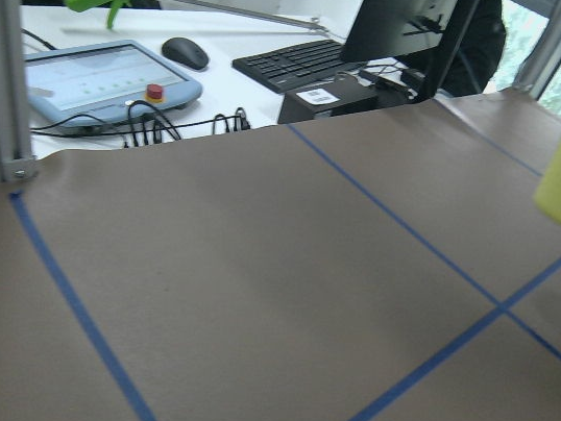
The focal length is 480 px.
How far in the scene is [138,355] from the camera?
0.392m

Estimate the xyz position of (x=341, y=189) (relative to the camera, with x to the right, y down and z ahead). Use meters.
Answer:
(0.089, -0.031, 0.701)

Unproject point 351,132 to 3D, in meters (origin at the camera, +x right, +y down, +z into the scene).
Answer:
(0.128, -0.139, 0.866)

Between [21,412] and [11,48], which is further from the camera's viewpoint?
[11,48]

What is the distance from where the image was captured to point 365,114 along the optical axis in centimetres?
95.2

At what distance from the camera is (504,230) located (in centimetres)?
75.0

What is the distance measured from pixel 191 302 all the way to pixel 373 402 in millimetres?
189

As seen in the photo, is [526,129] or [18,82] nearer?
[18,82]

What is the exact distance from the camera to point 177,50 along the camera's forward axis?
105.7 centimetres

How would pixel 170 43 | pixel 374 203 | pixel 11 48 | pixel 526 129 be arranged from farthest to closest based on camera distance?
pixel 526 129 > pixel 170 43 > pixel 374 203 > pixel 11 48

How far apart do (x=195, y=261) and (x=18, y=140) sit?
0.215 metres

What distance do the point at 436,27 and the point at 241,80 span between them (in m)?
0.427

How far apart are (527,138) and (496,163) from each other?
0.253 m

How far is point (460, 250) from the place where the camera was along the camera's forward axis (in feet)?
2.191

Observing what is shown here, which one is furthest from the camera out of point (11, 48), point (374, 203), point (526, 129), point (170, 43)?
point (526, 129)

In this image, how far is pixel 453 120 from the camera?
1085 mm

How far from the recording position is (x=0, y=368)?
0.352 m

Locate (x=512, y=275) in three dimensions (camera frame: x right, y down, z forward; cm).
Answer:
(32.0, 9.0, 65.6)

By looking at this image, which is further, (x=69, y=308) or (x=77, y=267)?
(x=77, y=267)

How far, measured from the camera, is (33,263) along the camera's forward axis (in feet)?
1.429

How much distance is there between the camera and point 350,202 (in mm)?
680

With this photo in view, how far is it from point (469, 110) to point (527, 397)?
845 mm

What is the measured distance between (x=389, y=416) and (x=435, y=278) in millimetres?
227
